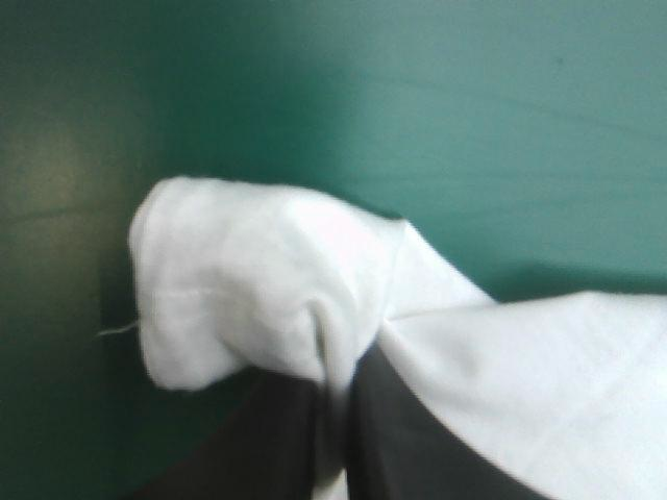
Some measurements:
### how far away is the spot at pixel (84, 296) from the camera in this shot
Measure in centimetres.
roughly 11.4cm

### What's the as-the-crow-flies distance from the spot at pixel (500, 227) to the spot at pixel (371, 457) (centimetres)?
roughly 6.5cm

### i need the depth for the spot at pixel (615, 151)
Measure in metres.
roughly 0.110m

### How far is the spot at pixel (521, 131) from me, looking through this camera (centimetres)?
roughly 10.9cm

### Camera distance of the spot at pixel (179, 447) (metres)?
roughly 0.128m

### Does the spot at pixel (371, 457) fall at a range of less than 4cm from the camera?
no

